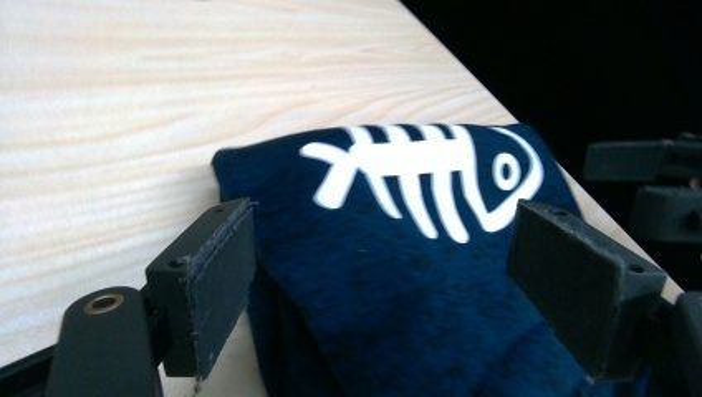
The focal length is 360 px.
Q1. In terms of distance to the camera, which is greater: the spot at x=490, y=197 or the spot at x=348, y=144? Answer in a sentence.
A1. Of the spot at x=490, y=197 and the spot at x=348, y=144, the camera is farther from the spot at x=490, y=197.

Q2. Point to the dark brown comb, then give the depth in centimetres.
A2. I don't see any dark brown comb in this image.

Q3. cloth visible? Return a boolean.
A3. True

